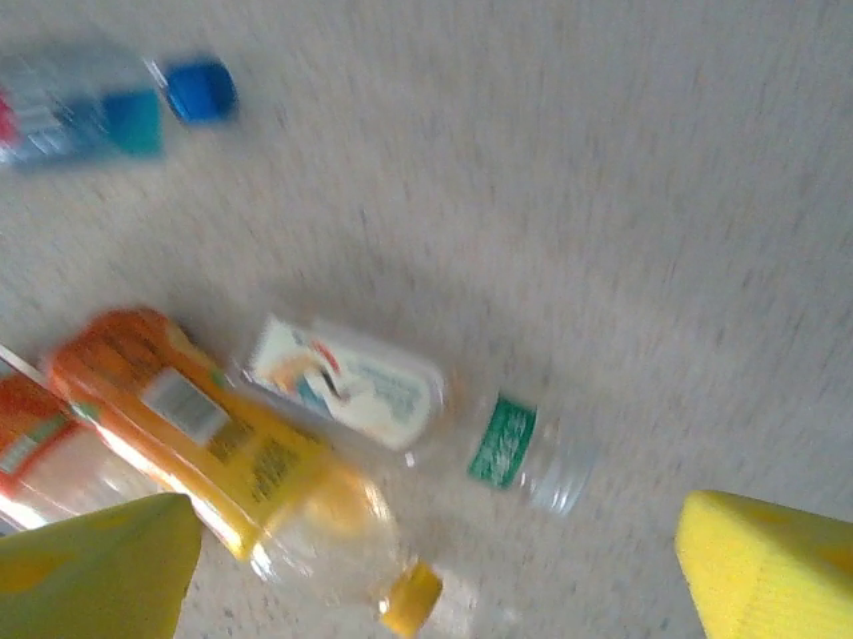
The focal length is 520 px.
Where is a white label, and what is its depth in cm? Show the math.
Location: (360, 389)
Edges: (259, 344), (430, 414)
Size in the image = sqrt((430 - 259)^2 + (414 - 344)^2) = 185 px
True size: about 7.8 cm
Distance from the camera = focal length * true size / size in the image = 520 * 7.8 / 185 = 21.9 cm
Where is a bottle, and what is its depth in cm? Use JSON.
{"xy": [77, 100], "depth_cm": 24.3}
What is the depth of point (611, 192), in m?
0.26
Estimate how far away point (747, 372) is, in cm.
25.3
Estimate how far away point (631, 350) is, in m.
0.26
